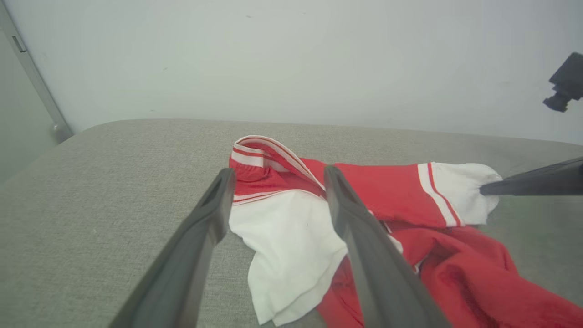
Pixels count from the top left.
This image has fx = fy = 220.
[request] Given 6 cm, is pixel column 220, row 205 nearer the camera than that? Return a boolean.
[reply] false
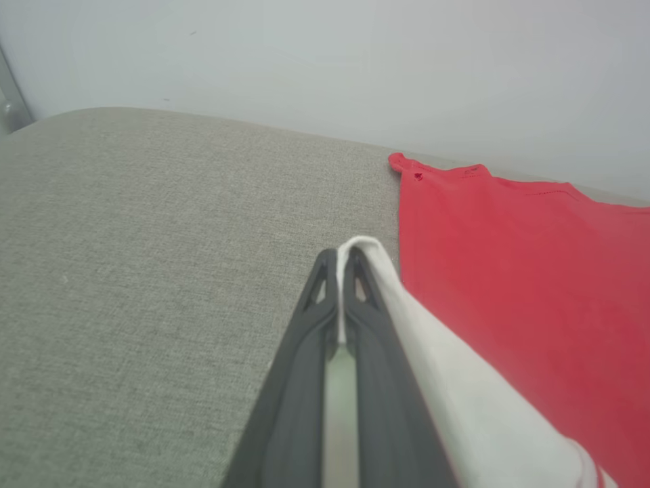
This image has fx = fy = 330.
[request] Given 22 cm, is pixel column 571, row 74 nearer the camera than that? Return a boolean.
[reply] false
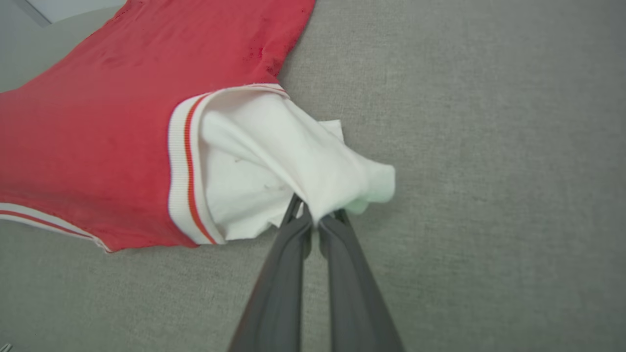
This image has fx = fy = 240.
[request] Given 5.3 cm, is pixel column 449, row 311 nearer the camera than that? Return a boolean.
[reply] false
